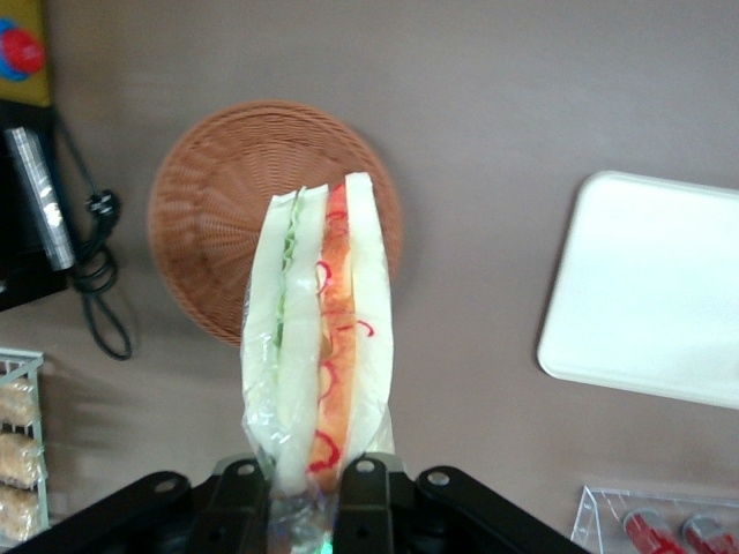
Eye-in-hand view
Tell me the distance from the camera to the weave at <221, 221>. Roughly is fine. Roughly 561 mm from the viewpoint.
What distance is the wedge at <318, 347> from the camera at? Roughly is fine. The wedge at <318, 347> sits about 136 mm away.
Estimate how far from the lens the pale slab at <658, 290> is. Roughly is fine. Roughly 561 mm.
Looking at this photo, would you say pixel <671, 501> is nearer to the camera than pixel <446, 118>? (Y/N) N
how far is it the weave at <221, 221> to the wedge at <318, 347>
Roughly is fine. approx 470 mm
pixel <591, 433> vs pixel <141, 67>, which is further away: Pixel <591, 433>.
